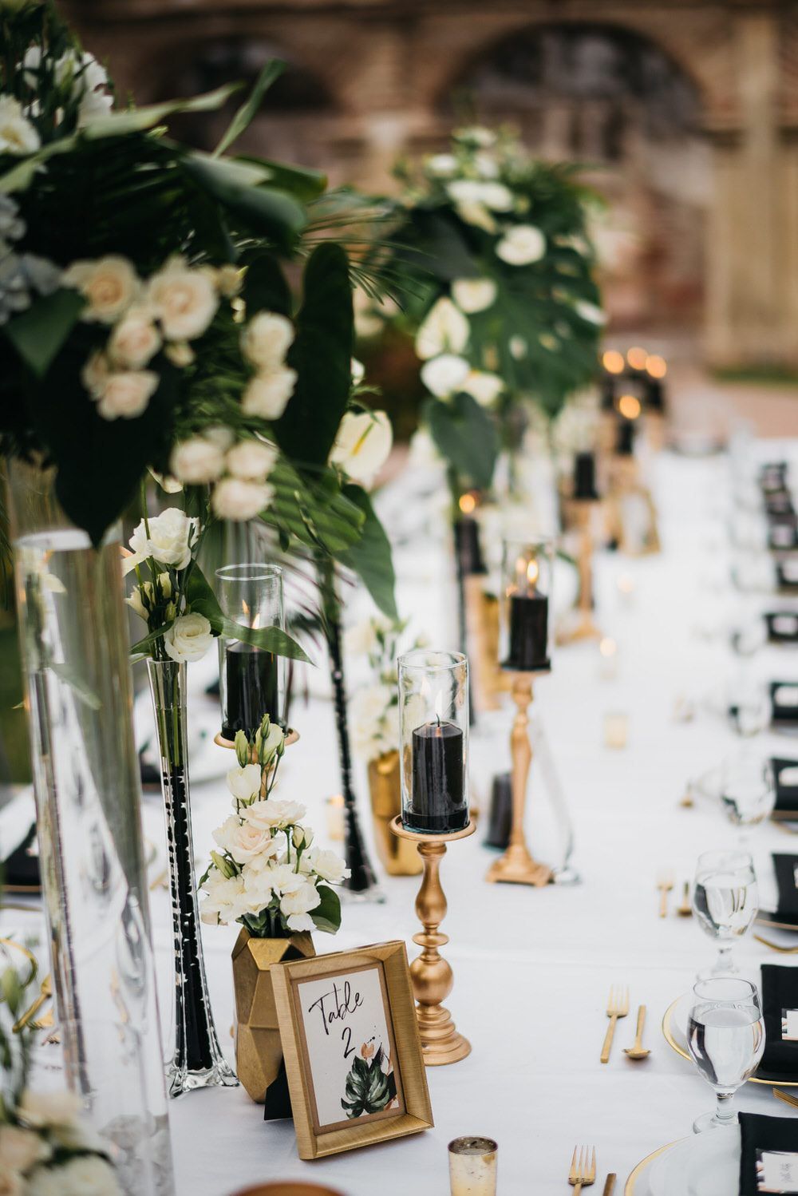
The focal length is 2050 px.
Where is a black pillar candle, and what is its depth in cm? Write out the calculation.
Location: (437, 780)
Opposite edges: (437, 833), (439, 722)
Span in the image = sqrt((439 - 437)^2 + (833 - 722)^2) = 111 px
Real span ≈ 12.8 cm
Distance from the camera = focal length * real span / span in the image = 2050 * 12.8 / 111 = 236.4 cm
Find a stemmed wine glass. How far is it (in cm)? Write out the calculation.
Location: (724, 1041)
Opposite edges: (718, 1128), (728, 976)
Span in the image = sqrt((728 - 718)^2 + (1128 - 976)^2) = 152 px
Real span ≈ 15.8 cm
Distance from the camera = focal length * real span / span in the image = 2050 * 15.8 / 152 = 213.1 cm
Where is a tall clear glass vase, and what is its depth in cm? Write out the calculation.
Location: (187, 929)
Opposite edges: (165, 660), (197, 1087)
Span in the image = sqrt((197 - 165)^2 + (1087 - 660)^2) = 428 px
Real span ≈ 48.4 cm
Distance from the camera = focal length * real span / span in the image = 2050 * 48.4 / 428 = 231.8 cm
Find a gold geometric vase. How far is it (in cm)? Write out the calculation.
Location: (262, 1017)
Opposite edges: (264, 940), (266, 1114)
Span in the image = sqrt((266 - 264)^2 + (1114 - 940)^2) = 174 px
Real span ≈ 19.1 cm
Distance from the camera = focal length * real span / span in the image = 2050 * 19.1 / 174 = 225.0 cm
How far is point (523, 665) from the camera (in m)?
2.857
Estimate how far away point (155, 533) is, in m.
2.287
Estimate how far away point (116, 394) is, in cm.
179.4
